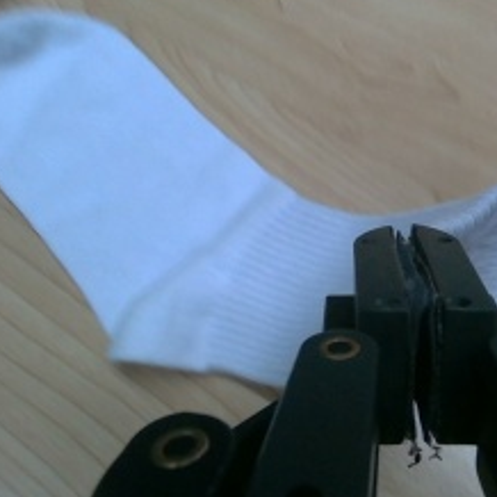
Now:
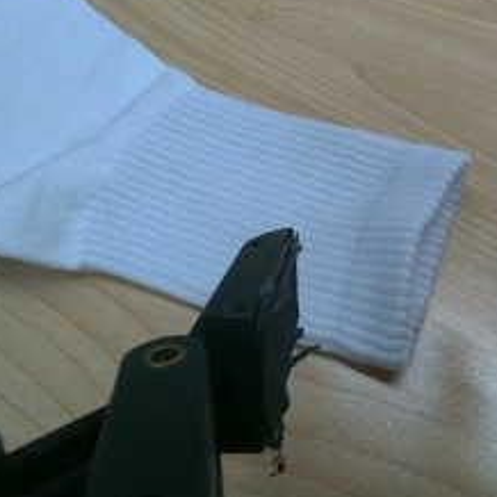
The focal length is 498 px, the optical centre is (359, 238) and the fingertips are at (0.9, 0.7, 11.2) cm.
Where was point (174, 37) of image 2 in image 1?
[270, 149]
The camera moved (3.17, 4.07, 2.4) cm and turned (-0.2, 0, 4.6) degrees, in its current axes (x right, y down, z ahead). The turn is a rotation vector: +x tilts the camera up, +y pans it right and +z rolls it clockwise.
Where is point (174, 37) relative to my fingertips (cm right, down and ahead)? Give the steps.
Match in image 1: (270, 149)
Lens distortion: small
Corrected for the turn = (270, 149) rotated by (0.2, 0, -4.6) degrees = (263, 155)
Disparity in y = 155 - 37 = 118 px
Pixels from centre = 155 - 238 = -83 px
Depth = (focal length · move down - pixels from centre · move ahead) / disparity = (498 · 4.07 - (-83) · 2.4) / 118 = (2026.86 - (-199.2)) / 118 = 2226.06 / 118 = 18.9 cm
Right of the camera = (x - centre x) · depth / focal length = (174 - 359) · 18.9 / 498 = -7.0 cm
Down from the camera = (y - centre y) · depth / focal length = (37 - 238) · 18.9 / 498 = -7.6 cm
Offset = (right, down, depth) - fingertips = (-7.0, -7.6, 18.9) - (0.9, 0.7, 11.2) = (-7.9, -8.3, 7.7) cm
If I closed now, would that point be between the fingertips? no
